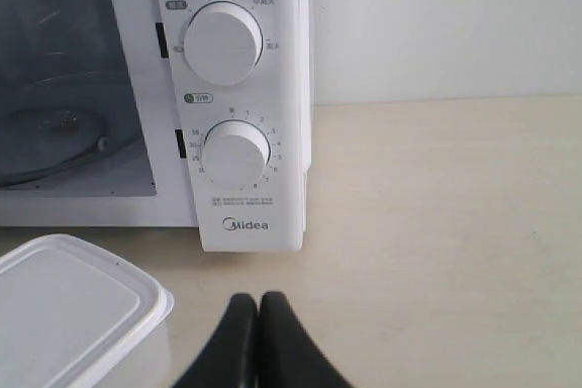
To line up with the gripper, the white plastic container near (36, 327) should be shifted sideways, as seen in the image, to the right.
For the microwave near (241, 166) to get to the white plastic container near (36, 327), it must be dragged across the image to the left.
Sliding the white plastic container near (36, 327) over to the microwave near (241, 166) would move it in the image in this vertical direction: up.
